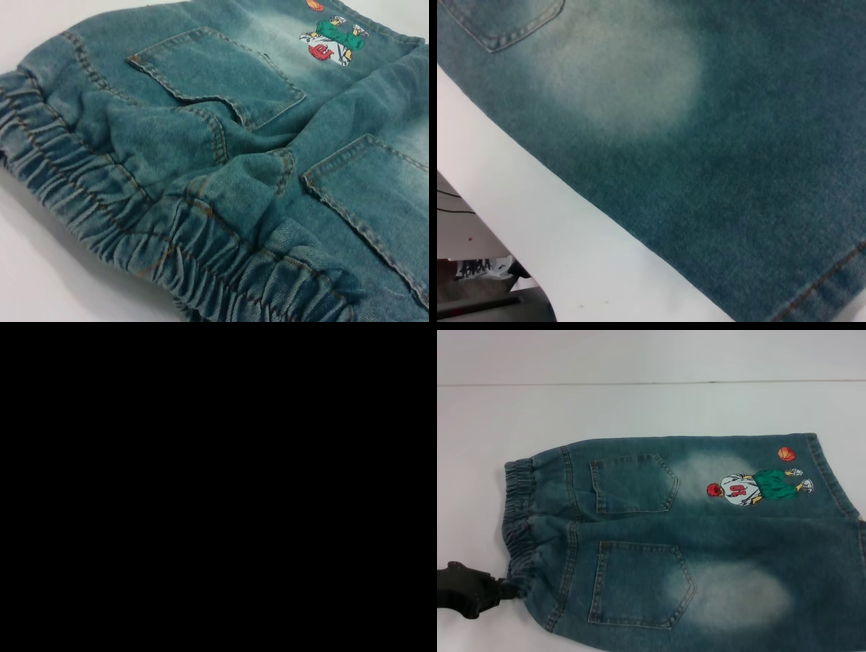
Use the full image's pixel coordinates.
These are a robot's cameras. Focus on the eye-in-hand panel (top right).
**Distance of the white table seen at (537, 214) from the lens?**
29.1 cm.

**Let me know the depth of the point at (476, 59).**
34.8 cm.

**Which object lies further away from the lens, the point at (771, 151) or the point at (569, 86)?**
The point at (569, 86).

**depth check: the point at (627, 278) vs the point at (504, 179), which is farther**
The point at (504, 179).

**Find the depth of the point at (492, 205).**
30.6 cm.

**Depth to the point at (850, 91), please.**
22.3 cm.

